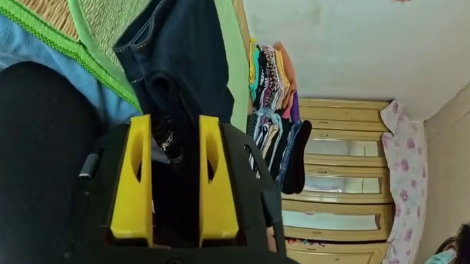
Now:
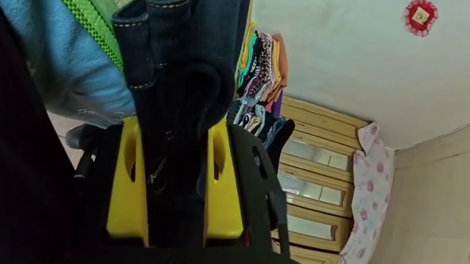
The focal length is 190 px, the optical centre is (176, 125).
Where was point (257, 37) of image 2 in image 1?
[260, 51]
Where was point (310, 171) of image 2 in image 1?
[343, 166]
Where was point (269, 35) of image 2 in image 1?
[270, 46]
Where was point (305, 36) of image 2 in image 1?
[303, 38]
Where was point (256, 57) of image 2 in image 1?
[263, 69]
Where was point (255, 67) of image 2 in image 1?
[264, 79]
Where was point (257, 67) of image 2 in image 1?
[265, 78]
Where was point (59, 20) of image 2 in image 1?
[108, 103]
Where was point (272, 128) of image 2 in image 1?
[291, 132]
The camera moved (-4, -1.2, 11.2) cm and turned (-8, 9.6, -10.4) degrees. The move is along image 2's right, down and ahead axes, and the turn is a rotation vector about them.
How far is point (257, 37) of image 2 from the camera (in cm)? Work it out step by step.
Match in image 1: (260, 51)
Lens distortion: too large to triangulate
Estimated depth ≈ 104.3 cm
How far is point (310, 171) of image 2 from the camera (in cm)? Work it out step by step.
Match in image 1: (343, 166)
Lens distortion: too large to triangulate
Estimated depth ≈ 146.6 cm
